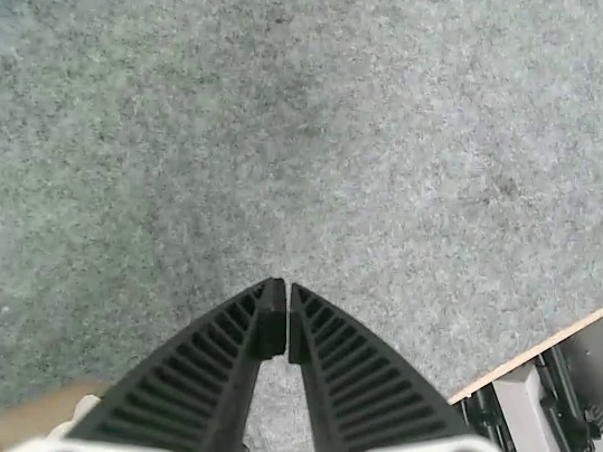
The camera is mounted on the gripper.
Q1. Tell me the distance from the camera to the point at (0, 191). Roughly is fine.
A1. ~23 cm.

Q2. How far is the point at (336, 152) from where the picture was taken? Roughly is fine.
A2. ~28 cm.

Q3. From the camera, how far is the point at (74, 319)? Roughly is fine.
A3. ~24 cm.

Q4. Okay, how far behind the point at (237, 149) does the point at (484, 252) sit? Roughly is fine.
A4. ~4 cm.

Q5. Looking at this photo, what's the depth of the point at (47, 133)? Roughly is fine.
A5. ~24 cm.

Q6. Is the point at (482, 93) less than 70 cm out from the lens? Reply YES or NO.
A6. YES.

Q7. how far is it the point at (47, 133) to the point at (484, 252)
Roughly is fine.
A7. ~25 cm.

